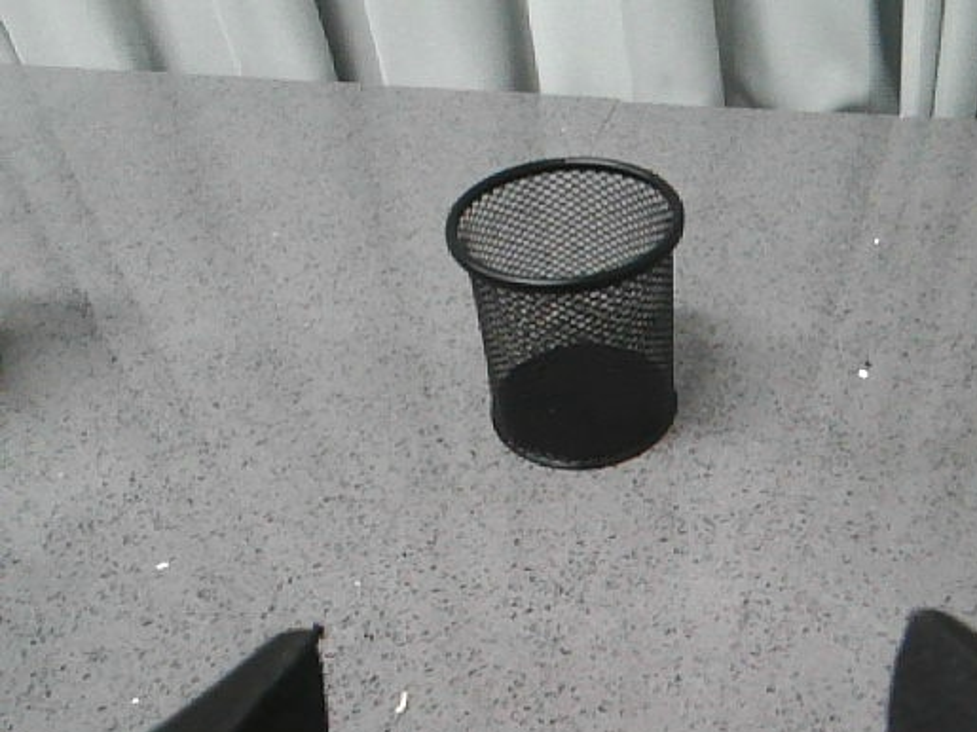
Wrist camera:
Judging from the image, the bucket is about 0.12 metres long.
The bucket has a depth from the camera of 0.33 metres.
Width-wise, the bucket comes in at 0.08 metres.
